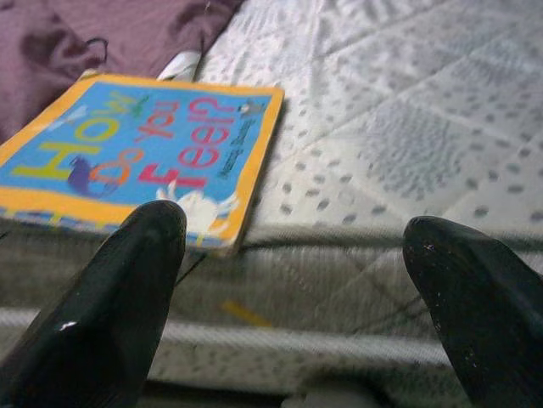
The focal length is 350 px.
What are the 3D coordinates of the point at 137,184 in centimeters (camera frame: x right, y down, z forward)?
(-8.5, -1.2, 21.9)

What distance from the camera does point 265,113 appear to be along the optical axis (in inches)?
10.79

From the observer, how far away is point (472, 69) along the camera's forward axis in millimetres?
299

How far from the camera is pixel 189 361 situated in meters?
0.27

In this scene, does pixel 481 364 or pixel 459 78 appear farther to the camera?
pixel 459 78

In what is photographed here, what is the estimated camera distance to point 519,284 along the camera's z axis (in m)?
0.06

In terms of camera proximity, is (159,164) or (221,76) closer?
(159,164)

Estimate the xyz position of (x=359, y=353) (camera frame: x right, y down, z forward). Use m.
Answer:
(0.053, 0.091, 0.211)

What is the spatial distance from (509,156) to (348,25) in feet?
0.87

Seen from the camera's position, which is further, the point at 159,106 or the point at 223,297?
the point at 159,106

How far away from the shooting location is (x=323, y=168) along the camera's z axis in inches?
9.14

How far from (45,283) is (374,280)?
20.9 cm

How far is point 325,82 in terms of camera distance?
0.31 meters

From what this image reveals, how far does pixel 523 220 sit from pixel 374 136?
4.16 inches

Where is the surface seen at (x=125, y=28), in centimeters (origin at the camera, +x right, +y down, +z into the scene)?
(-17.0, -20.4, 40.2)

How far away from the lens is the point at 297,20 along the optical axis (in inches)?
17.06

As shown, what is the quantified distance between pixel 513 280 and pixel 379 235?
12.8 cm

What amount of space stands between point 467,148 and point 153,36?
32.5cm

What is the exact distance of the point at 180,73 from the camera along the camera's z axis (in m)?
0.34

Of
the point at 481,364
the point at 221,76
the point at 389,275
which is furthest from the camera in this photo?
the point at 221,76

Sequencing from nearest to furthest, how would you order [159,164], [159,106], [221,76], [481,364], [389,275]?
[481,364] → [389,275] → [159,164] → [159,106] → [221,76]

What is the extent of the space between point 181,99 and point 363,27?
0.768ft

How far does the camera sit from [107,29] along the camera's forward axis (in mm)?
417
